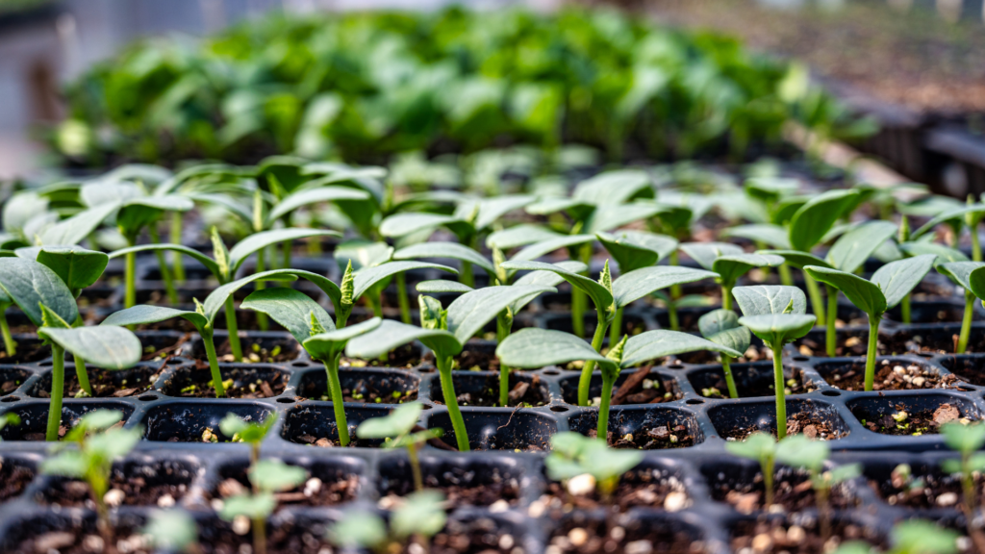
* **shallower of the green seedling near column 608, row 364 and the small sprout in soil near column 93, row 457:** The small sprout in soil
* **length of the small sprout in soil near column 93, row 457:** 3.9 centimeters
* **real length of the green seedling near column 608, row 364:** 7.8 centimeters
